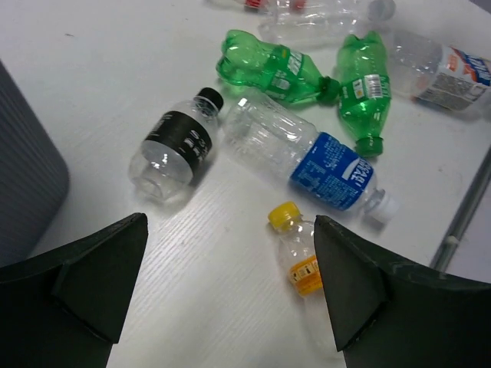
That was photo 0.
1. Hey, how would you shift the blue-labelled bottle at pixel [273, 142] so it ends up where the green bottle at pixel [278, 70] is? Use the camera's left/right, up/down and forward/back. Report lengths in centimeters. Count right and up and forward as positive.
(0.5, 8.2, -1.3)
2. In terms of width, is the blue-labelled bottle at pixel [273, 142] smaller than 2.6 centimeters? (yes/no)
no
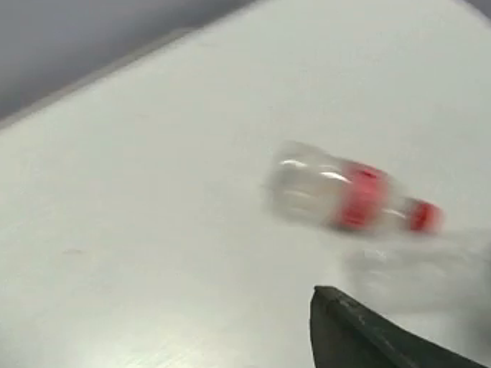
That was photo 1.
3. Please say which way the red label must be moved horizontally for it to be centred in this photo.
left
